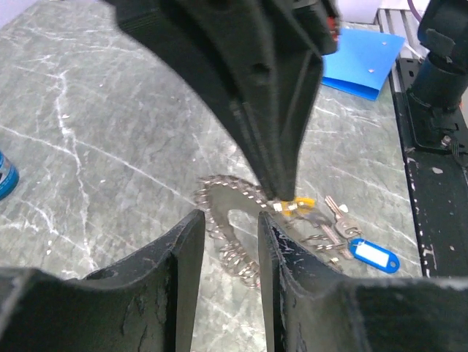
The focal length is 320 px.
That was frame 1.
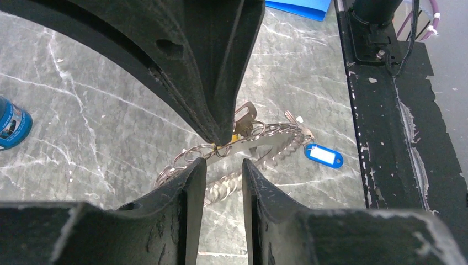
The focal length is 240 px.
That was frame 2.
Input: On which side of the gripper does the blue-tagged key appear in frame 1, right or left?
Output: Right.
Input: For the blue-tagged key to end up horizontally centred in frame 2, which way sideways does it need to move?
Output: Left.
